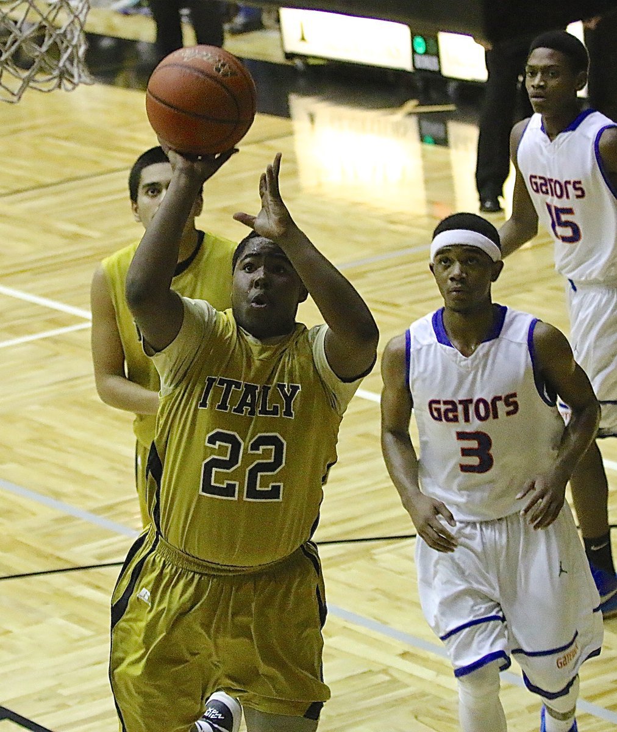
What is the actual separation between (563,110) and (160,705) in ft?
12.2

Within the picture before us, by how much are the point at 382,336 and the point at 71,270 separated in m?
3.94

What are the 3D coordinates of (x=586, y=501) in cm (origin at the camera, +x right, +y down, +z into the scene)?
(90, 44, 984)

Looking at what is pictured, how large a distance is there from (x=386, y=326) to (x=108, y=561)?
534cm

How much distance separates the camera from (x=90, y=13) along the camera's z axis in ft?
126

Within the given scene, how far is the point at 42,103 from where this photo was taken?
31.2 meters

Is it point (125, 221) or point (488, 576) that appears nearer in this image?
point (488, 576)

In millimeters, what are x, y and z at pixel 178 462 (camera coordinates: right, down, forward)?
(-297, 220, 6945)

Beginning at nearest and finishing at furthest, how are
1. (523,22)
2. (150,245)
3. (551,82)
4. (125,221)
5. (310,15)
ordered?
(150,245) → (551,82) → (523,22) → (125,221) → (310,15)

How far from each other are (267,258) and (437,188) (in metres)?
15.6

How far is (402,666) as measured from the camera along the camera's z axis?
31.5ft

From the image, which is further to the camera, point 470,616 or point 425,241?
point 425,241

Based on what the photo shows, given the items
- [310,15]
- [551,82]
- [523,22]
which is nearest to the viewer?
[551,82]

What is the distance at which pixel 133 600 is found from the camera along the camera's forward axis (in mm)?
7191

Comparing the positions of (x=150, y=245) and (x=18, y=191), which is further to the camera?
(x=18, y=191)

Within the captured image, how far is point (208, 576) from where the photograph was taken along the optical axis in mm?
7082

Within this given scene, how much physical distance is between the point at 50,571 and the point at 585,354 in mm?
2214

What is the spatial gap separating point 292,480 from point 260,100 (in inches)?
909

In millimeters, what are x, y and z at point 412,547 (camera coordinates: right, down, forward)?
(390, 680, 11359)

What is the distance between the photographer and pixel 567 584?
25.1 ft

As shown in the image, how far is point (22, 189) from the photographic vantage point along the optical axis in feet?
79.3

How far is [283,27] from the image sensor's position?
30.7 metres

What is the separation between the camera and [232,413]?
686 centimetres
